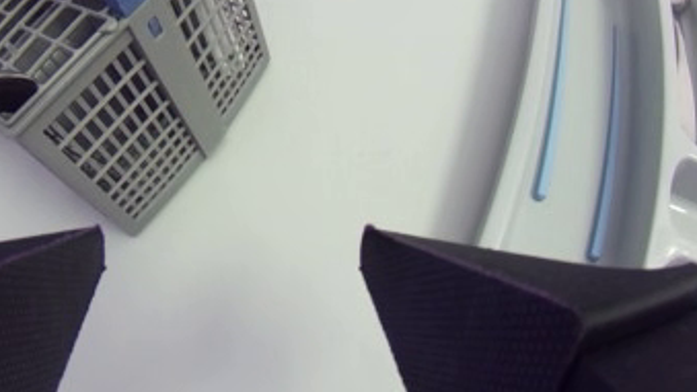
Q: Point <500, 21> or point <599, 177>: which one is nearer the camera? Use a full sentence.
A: Between point <500, 21> and point <599, 177>, the one more in the foreground is point <599, 177>.
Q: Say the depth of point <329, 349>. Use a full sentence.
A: The z-distance from the camera to point <329, 349> is 21.6 centimetres.
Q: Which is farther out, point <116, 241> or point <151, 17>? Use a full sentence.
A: Looking at point <116, 241> and point <151, 17>, the one further back is point <116, 241>.
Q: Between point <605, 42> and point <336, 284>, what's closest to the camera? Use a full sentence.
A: Weighing point <605, 42> against point <336, 284> for camera distance, the nearer is point <336, 284>.
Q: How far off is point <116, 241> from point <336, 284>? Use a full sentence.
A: The vector from point <336, 284> to point <116, 241> has a length of 12.6 centimetres.
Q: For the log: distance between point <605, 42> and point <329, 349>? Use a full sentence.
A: Point <605, 42> and point <329, 349> sit about 26.6 centimetres from each other.
